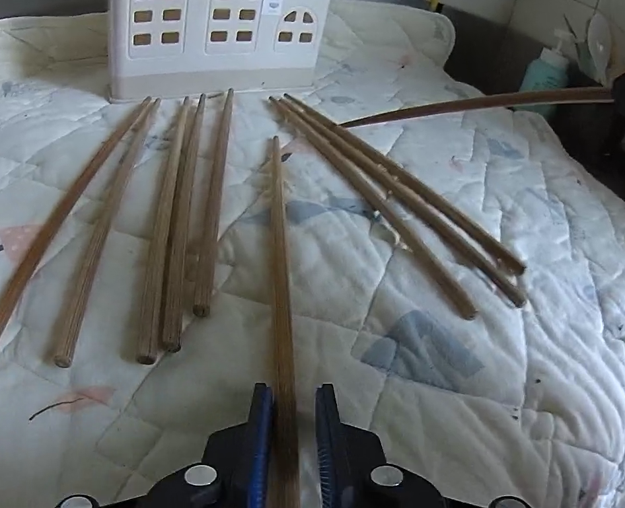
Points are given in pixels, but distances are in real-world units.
Prompt: How far is the point at <76, 36> located from the point at <195, 265>?
Response: approx 35.7 centimetres

Prompt: How far is the point at <507, 506> located from the point at <352, 59>?
Response: approx 53.5 centimetres

Prompt: How far is the point at <213, 178> located from the point at <111, 200>?
Response: approx 5.7 centimetres

Prompt: In this image, which is closer: the point at <352, 59> or the point at <76, 36>?
Response: The point at <76, 36>, by the look of it.

Prompt: Camera-to-point at <195, 265> range?
Response: Estimated at 16.6 centimetres.

